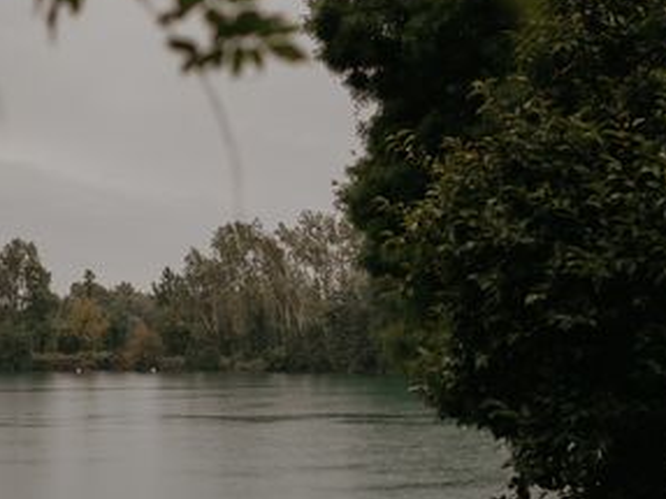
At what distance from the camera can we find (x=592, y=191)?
9174 mm

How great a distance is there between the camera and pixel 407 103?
17432 millimetres

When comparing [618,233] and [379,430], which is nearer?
[618,233]

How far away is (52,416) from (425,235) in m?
65.2

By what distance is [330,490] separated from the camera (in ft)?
117

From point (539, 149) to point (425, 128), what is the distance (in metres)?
7.49

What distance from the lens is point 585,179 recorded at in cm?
931

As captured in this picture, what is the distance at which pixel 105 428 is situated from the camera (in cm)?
6274

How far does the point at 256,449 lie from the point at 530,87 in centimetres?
3989

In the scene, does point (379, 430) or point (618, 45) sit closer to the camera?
point (618, 45)

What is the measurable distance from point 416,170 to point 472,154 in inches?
285

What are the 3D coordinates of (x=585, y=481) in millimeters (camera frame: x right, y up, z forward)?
(1749, -1614, 9711)

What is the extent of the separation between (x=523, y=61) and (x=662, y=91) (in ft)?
4.61

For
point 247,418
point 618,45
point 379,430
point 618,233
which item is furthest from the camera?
point 247,418

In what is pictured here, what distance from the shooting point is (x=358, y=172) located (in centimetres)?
1836

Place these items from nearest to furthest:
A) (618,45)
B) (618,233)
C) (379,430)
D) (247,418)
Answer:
(618,233)
(618,45)
(379,430)
(247,418)

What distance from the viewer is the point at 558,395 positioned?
907 centimetres

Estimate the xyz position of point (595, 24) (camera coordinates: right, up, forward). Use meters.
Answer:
(2.07, 1.80, 10.90)

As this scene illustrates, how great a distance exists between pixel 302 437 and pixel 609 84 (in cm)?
4351

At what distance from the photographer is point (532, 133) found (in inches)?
380

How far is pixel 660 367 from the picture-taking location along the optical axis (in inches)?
336

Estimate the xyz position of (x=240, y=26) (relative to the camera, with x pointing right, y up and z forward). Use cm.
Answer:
(-19, 47, 278)

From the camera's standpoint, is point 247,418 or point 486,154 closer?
point 486,154
